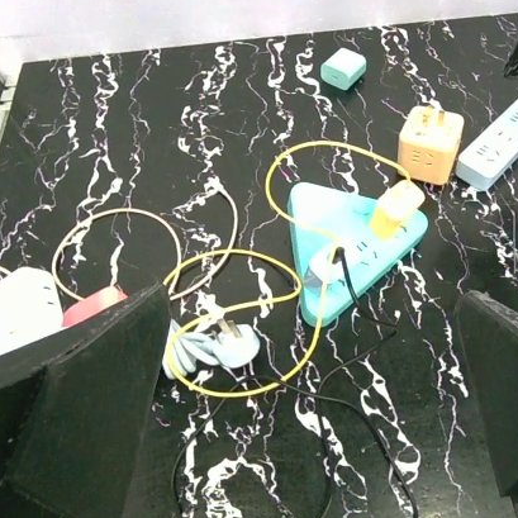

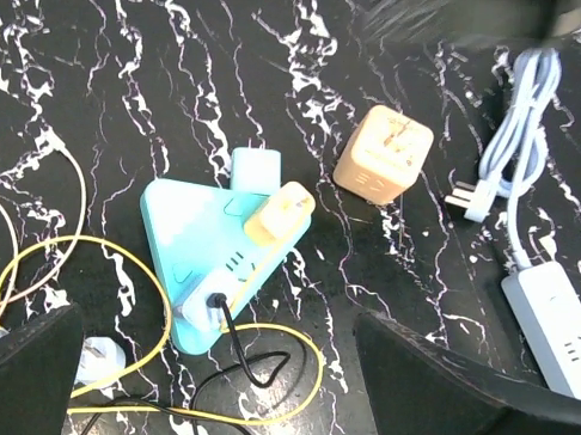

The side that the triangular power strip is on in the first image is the right.
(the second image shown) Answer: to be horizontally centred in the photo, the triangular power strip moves right.
